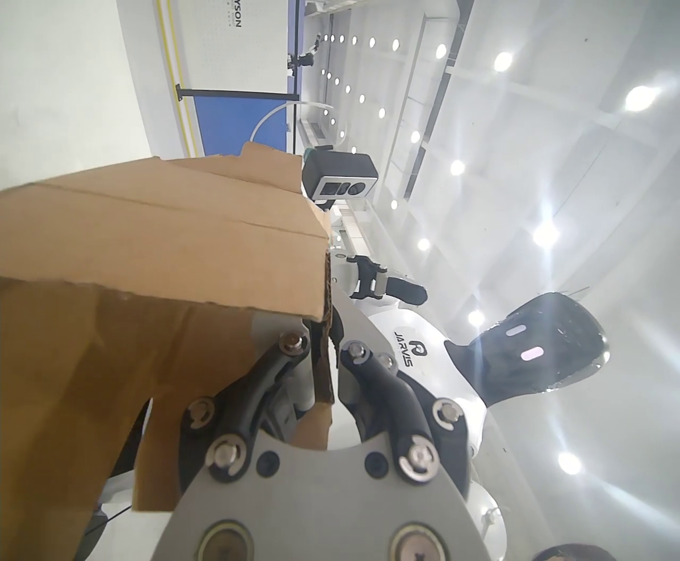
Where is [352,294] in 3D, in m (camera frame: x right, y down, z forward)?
(0.030, 0.010, 0.279)

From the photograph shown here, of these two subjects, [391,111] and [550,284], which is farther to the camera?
[391,111]

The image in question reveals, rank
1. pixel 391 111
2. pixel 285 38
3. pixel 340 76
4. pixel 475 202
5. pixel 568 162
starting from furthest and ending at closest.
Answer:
pixel 340 76 → pixel 391 111 → pixel 475 202 → pixel 568 162 → pixel 285 38

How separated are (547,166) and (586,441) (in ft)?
12.725

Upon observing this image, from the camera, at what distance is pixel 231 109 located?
255.0 centimetres

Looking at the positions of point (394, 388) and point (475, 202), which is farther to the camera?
point (475, 202)

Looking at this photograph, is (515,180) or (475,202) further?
(475,202)

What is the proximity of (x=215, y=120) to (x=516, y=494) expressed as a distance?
6.782 meters

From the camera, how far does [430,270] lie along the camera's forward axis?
541.8 cm

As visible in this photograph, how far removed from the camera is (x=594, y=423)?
3033 millimetres

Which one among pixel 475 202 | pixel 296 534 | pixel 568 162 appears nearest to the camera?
pixel 296 534

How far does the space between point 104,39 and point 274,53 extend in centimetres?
260.3

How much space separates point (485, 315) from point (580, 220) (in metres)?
1.960

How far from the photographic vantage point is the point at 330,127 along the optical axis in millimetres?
6940

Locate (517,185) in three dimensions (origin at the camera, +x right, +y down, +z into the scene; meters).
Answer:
(3.054, -1.591, 3.895)

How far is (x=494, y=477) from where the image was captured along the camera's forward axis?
4179mm

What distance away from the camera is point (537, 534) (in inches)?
133.19

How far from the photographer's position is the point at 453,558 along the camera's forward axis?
4.2cm

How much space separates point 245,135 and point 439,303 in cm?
455.7

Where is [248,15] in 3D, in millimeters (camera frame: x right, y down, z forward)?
(-665, -2344, 2044)

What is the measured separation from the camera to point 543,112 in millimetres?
3387

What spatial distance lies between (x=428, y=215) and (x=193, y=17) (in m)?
4.752

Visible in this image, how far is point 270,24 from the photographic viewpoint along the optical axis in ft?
6.911
